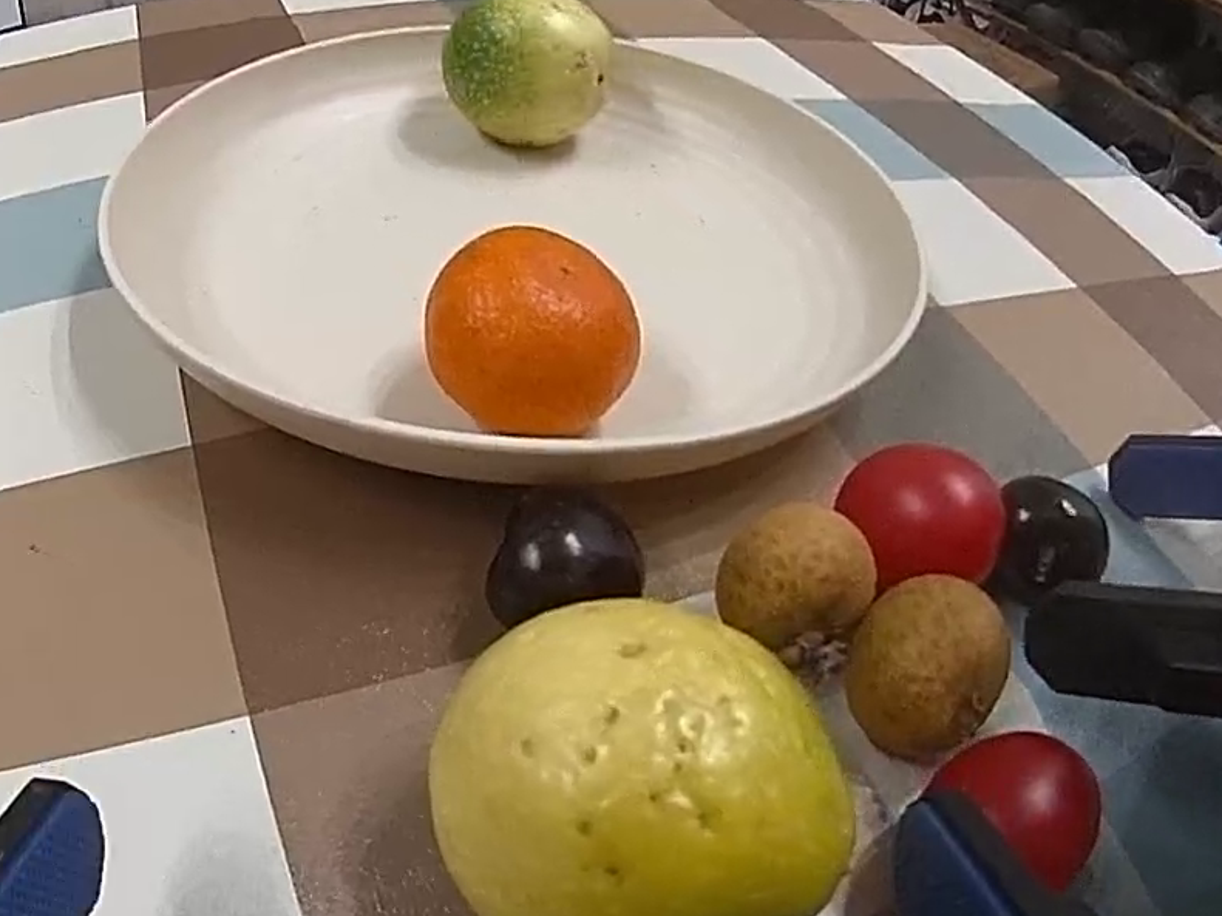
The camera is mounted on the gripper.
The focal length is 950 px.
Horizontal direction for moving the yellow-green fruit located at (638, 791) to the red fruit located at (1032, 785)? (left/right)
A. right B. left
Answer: A
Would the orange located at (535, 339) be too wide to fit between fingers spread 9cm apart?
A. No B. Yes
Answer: A
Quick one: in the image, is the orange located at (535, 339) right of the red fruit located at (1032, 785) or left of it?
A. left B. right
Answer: A
